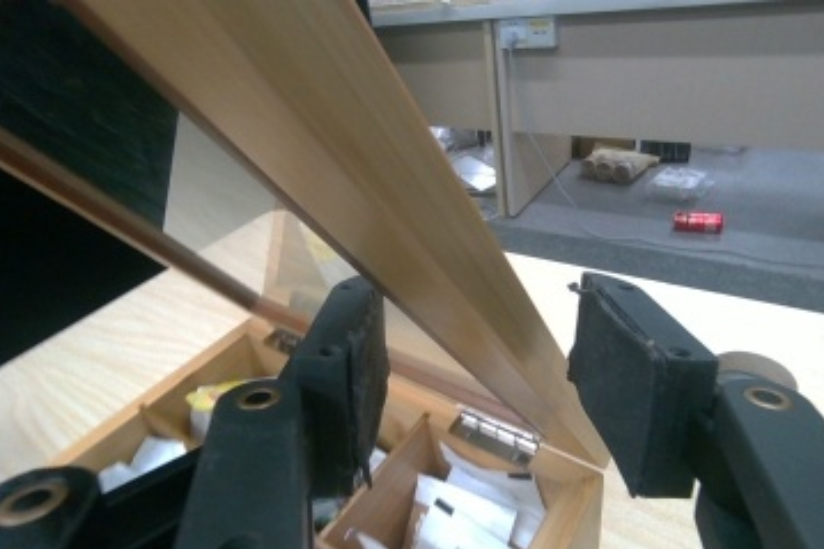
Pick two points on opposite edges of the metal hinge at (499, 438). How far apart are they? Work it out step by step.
Actual size: about 3.9 cm
Endpoints: (455, 420), (536, 453)
Apparent size = sqrt((536 - 455)^2 + (453 - 420)^2) = 87 px
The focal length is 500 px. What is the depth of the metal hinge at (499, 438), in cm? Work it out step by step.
Distance from the camera = focal length * actual size / apparent size = 500 * 3.9 / 87 = 22.4 cm
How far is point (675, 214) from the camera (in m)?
1.617
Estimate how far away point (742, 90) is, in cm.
126.0
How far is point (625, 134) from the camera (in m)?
1.475
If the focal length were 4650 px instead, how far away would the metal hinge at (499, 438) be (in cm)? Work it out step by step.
Distance from the camera = focal length * actual size / apparent size = 4650 * 3.9 / 87 = 208.4 cm
